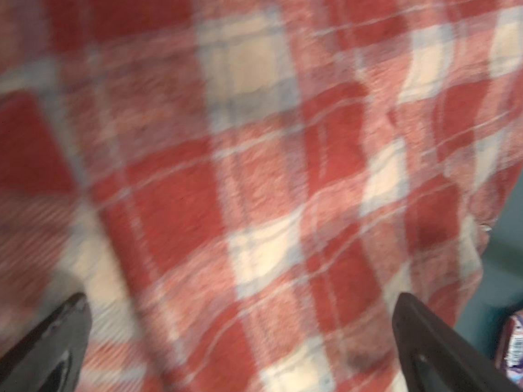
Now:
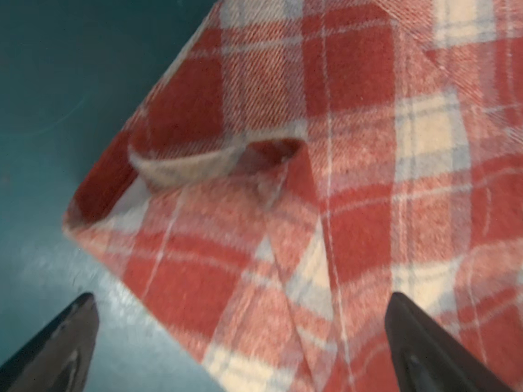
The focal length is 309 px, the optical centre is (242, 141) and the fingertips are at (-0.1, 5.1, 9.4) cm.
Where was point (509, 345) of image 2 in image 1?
[355, 279]
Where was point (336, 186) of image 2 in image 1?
[131, 153]
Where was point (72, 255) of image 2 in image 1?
out of view
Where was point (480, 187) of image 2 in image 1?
[314, 125]
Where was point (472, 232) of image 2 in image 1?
[309, 177]
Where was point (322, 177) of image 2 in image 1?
[99, 144]
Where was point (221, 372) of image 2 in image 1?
out of view
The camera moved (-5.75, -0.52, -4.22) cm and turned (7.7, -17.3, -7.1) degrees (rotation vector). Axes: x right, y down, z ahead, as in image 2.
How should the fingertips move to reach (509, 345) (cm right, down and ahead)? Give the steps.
Same point in image 1: (355, 279)
Lens distortion: small
With the camera's turn undone = (355, 279) rotated by (-7.7, 17.3, 7.1) degrees = (467, 388)
Disparity in y = 388 - 345 = 43 px
Pixels from centre = 388 - 141 = 247 px
Depth = (focal length * move down - pixels from centre * move ahead) / disparity = (309 * (-0.52) - 247 * (-4.22)) / 43 = (-160.68 - (-1042.34)) / 43 = 881.66 / 43 = 20.5 cm
Right of the camera ~ 17.8 cm
Down from the camera ~ 12.8 cm
From the fingertips = (right, down, depth) - fingertips = (17.8, 12.8, 20.5) - (-0.1, 5.1, 9.4) = (17.9, 7.7, 11.1) cm
Between the fingers? no
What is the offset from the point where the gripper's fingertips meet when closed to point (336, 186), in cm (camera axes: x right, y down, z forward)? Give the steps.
Same point in image 1: (131, 153)
Lens distortion: small
With the camera's turn undone = (131, 153) rotated by (-7.7, 17.3, 7.1) degrees = (225, 186)
Disparity in x = 225 - 336 = -111 px
Pixels from centre = 225 - 242 = -17 px
Depth = (focal length * move right - pixels from centre * move ahead) / disparity = (309 * (-5.75) - (-17) * (-4.22)) / (-111) = (-1776.75 - 71.74) / (-111) = -1848.49 / (-111) = 16.7 cm
Right of the camera = (x - centre x) * depth / focal length = (336 - 242) * 16.7 / 309 = 5.1 cm
Down from the camera = (y - centre y) * depth / focal length = (186 - 141) * 16.7 / 309 = 2.4 cm
From the fingertips = (right, down, depth) - fingertips = (5.1, 2.4, 16.7) - (-0.1, 5.1, 9.4) = (5.2, -2.7, 7.3) cm
Between the fingers? no
